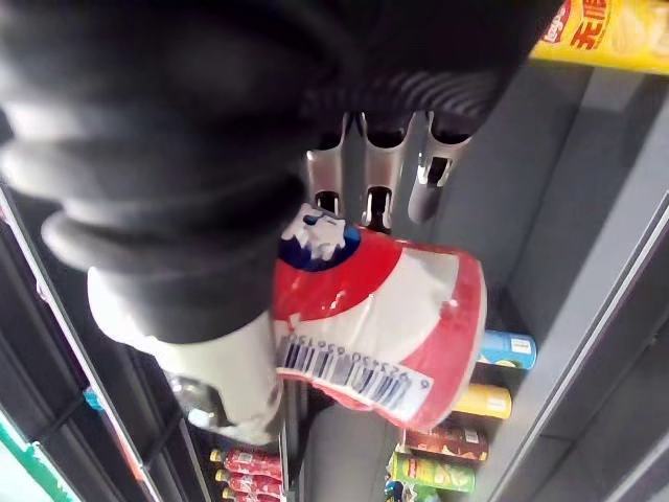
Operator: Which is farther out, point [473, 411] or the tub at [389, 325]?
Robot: Point [473, 411]
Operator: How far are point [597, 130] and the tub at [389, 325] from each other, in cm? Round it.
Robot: 56 centimeters
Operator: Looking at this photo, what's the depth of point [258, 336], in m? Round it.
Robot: 0.07 meters
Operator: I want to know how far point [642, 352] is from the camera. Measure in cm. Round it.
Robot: 64 centimeters
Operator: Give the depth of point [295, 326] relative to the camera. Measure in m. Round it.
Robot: 0.09 meters
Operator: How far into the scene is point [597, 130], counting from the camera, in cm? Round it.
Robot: 45 centimeters
